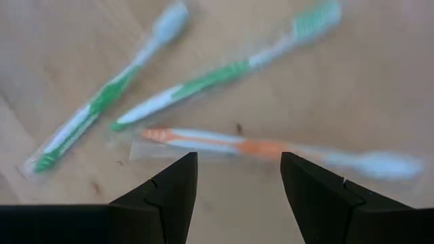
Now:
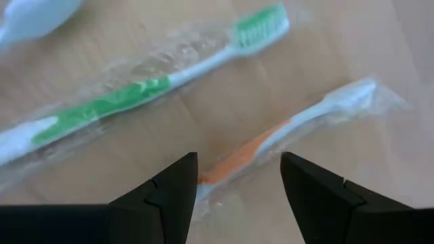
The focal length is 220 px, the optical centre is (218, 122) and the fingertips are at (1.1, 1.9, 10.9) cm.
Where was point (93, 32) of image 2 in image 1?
[196, 36]
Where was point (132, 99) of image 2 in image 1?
[224, 75]
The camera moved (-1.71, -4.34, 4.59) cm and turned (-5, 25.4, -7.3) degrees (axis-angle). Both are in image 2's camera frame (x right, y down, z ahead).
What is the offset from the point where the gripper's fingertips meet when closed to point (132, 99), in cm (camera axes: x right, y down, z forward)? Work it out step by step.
Same point in image 1: (224, 75)
Lens distortion: small
With the camera's turn undone = (224, 75) rotated by (5, -25.4, 7.3) degrees = (128, 44)
Parallax in y = 44 - 99 = -55 px
Pixels from centre = 44 - 122 = -78 px
Depth = (focal length · move down - pixels from centre · move ahead) / parallax = (220 · (-4.34) - (-78) · 4.59) / (-55) = (-954.8 - (-358.02)) / (-55) = -596.78 / (-55) = 10.9 cm
Right of the camera = (x - centre x) · depth / focal length = (132 - 218) · 10.9 / 220 = -4.3 cm
Down from the camera = (y - centre y) · depth / focal length = (99 - 122) · 10.9 / 220 = -1.1 cm
From the fingertips = (right, down, depth) - fingertips = (-4.3, -1.1, 10.9) - (1.1, 1.9, 10.9) = (-5.4, -3.0, 0.0) cm
Between the fingers? no
